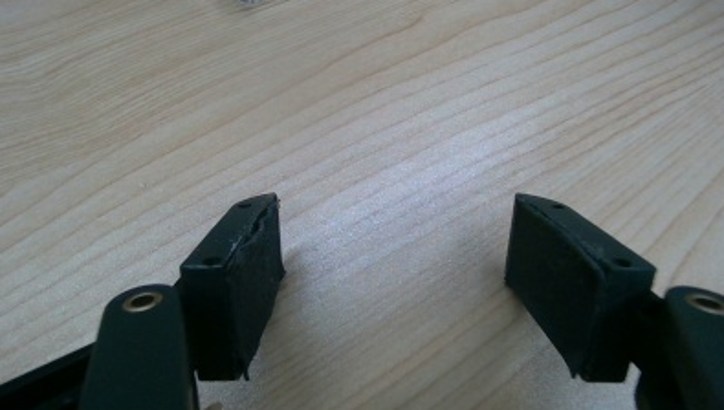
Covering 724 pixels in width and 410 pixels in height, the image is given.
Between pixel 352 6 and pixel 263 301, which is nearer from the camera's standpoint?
pixel 263 301

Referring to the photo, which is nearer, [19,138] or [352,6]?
[19,138]

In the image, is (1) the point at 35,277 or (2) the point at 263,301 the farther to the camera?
(1) the point at 35,277

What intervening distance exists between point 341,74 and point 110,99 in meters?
0.082

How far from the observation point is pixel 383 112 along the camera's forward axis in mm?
134

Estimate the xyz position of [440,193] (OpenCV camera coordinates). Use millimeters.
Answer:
(23, -4, 119)

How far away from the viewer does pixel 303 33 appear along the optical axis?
154 mm

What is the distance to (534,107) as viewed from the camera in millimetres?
136

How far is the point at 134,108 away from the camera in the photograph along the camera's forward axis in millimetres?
134

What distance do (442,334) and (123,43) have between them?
0.156m

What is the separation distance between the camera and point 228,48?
0.488 feet

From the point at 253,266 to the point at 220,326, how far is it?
1.3 centimetres

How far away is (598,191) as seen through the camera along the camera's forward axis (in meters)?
0.120

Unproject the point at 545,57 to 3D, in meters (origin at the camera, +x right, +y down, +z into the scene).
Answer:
(0.068, -0.055, 0.148)

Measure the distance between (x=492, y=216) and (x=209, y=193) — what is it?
0.084 meters

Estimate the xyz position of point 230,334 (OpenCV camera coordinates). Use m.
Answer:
(-0.023, 0.022, 0.068)

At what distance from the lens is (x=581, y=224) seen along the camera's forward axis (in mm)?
77

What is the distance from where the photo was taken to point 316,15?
15.9 cm

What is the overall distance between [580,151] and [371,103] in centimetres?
6.9

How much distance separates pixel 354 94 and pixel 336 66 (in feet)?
0.051

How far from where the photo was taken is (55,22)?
0.156 metres

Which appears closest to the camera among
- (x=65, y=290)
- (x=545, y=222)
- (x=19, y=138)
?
(x=545, y=222)

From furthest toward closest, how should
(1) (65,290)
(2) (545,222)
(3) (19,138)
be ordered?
1. (3) (19,138)
2. (1) (65,290)
3. (2) (545,222)
